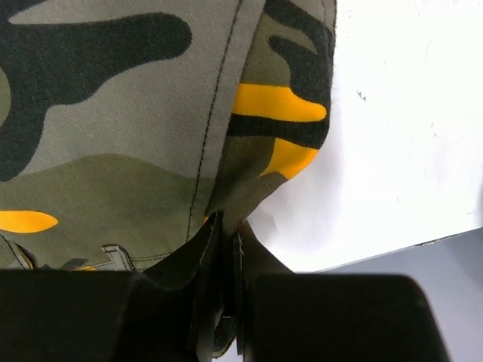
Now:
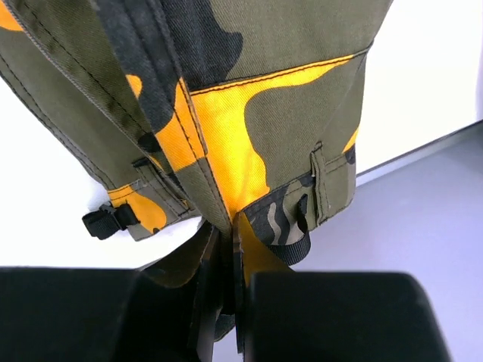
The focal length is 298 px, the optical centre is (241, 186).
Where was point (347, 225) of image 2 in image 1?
hidden
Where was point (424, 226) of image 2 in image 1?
hidden
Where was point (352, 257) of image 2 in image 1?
out of view
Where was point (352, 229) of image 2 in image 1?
hidden
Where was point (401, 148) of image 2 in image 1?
[363, 252]
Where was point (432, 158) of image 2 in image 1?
[412, 255]
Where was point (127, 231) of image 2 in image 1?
hidden
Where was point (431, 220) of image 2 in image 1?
hidden
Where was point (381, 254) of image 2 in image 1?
out of view
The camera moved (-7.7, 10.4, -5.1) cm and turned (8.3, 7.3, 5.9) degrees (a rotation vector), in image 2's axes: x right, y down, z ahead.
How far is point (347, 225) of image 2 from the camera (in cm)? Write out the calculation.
In image 1: hidden, so can't triangulate
Depth ≈ 27.9 cm
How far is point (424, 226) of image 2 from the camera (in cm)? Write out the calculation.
In image 1: hidden, so can't triangulate
Depth ≈ 25.2 cm
